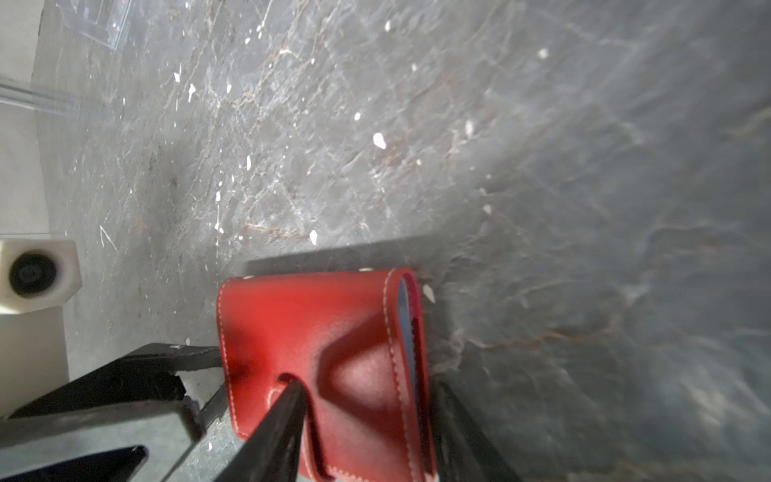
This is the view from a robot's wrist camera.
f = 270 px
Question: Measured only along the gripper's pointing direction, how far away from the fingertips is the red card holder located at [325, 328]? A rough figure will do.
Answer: 1 centimeter.

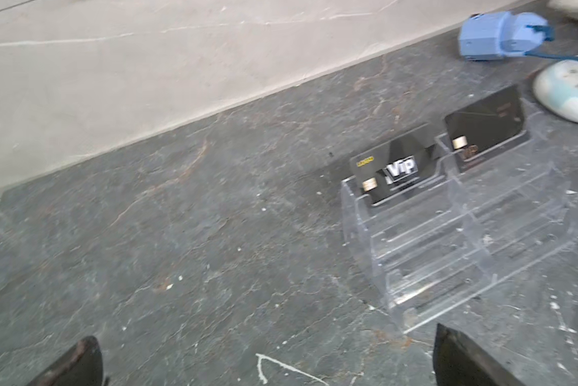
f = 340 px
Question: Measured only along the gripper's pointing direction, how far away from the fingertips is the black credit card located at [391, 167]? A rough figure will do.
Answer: 22 centimeters.

